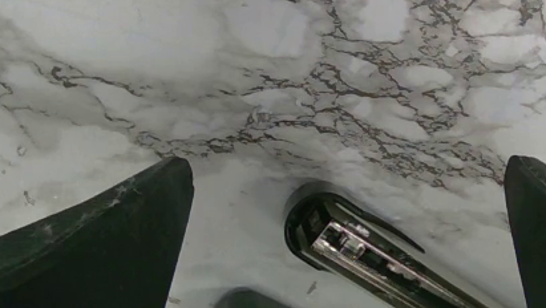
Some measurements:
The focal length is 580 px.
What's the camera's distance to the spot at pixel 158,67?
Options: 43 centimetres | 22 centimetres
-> 22 centimetres
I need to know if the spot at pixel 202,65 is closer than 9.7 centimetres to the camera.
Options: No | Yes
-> No
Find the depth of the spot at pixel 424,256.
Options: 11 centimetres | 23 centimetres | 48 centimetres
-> 23 centimetres
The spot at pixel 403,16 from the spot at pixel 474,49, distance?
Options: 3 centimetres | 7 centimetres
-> 3 centimetres
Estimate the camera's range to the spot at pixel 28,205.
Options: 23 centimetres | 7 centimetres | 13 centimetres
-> 23 centimetres
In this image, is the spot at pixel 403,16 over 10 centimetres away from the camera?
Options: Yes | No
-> Yes
